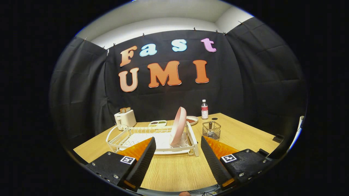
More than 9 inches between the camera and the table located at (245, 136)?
Yes.
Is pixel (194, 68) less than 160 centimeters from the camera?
Yes.
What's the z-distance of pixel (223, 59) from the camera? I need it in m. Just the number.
0.85
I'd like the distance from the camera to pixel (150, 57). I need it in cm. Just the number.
84
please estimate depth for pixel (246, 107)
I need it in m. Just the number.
0.83
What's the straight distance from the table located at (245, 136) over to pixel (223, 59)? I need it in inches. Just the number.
38
